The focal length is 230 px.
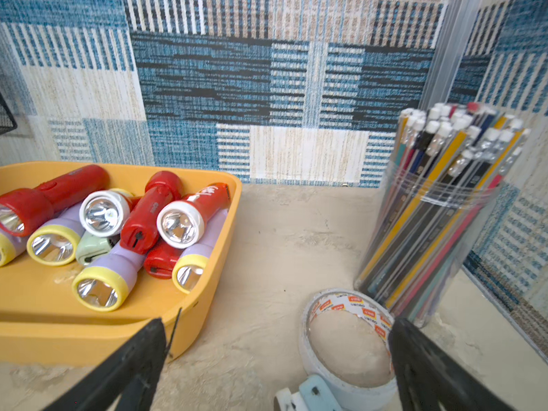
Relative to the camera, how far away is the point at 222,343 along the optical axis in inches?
8.52

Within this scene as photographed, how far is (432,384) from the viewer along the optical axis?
0.235 feet

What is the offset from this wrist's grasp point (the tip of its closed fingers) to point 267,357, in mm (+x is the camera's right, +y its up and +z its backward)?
(-8, -77, -112)

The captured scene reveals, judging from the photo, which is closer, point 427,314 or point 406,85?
point 427,314

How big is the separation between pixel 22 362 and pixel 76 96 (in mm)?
463

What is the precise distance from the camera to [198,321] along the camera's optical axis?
7.70 inches

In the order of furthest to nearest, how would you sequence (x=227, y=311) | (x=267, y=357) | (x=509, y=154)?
(x=227, y=311) > (x=267, y=357) > (x=509, y=154)

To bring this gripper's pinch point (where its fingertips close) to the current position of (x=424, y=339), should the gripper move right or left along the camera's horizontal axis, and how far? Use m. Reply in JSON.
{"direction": "right", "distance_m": 0.049}

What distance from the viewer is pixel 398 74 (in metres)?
0.441

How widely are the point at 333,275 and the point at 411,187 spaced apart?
0.488ft

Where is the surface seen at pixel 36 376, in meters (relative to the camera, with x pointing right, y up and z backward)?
(-0.191, -0.128, -0.190)

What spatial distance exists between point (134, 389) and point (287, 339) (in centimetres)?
16.2

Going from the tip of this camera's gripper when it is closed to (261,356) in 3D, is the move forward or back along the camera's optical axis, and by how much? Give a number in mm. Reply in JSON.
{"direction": "forward", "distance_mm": 112}

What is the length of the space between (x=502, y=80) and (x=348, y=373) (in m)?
0.416

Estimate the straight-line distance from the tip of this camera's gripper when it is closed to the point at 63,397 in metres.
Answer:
0.067

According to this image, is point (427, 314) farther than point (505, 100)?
No

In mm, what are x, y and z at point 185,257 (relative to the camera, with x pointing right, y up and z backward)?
(-92, -50, -240)

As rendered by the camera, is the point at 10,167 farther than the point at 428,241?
Yes

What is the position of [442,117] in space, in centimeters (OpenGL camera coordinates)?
(12.2, 5.9, -16.4)

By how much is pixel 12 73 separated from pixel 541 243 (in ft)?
2.899

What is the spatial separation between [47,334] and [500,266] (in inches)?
19.34

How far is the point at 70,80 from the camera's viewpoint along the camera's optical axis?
45.2 centimetres

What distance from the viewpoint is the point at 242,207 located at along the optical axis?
16.32 inches

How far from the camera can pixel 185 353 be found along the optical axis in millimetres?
208

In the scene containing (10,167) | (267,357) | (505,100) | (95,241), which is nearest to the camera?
(267,357)

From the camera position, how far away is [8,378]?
0.188 metres

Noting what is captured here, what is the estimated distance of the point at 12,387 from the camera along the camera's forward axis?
183 mm
